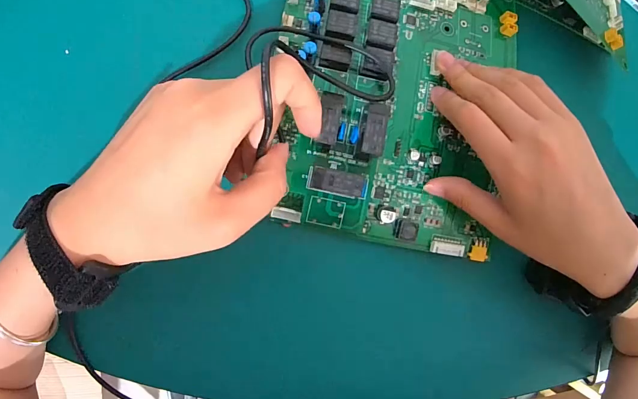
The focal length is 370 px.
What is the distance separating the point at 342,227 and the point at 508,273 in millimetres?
127

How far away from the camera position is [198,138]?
131 mm

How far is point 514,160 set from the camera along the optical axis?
0.17 m

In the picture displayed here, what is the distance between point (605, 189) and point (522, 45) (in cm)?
12.9

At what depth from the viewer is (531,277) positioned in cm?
22.9

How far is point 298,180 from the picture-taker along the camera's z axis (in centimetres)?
21.7

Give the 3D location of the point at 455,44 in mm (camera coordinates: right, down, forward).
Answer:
(100, -103, 230)

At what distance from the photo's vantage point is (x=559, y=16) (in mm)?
239

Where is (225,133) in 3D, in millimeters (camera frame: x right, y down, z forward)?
(-36, -25, 136)

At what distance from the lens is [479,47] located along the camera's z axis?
0.23 m

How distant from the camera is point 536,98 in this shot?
17.9 centimetres

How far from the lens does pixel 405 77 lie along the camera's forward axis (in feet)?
0.75

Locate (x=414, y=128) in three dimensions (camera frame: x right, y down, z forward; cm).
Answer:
(6.2, -4.4, 23.0)

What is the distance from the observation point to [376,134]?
19.9cm
